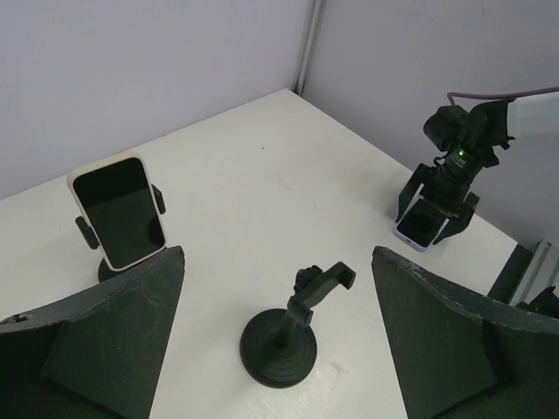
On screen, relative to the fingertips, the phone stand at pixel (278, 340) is lower.
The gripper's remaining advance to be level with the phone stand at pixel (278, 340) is 3.4 in.
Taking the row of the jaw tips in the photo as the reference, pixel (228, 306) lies below it.
